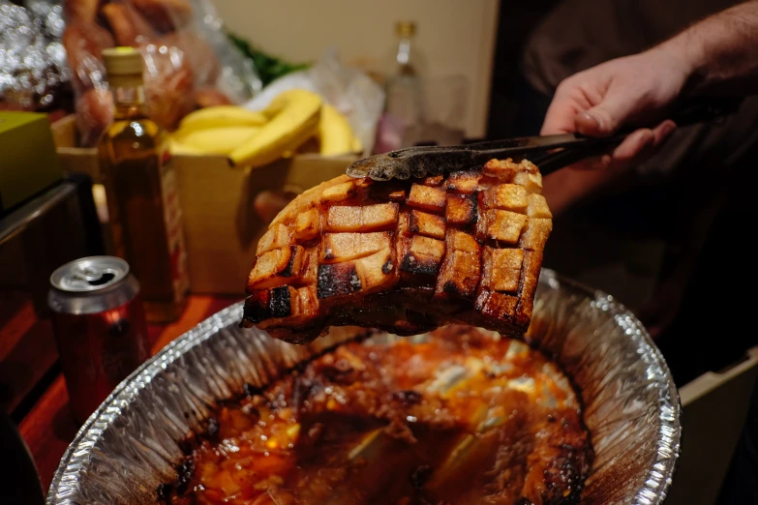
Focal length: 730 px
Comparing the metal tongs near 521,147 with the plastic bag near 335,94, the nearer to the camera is the metal tongs.
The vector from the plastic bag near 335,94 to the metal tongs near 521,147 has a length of 41.8 cm.
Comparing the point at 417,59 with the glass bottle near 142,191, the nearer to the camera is the glass bottle near 142,191.
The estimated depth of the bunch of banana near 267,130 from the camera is 72.3 cm.
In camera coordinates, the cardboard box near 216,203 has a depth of 74.9 cm.
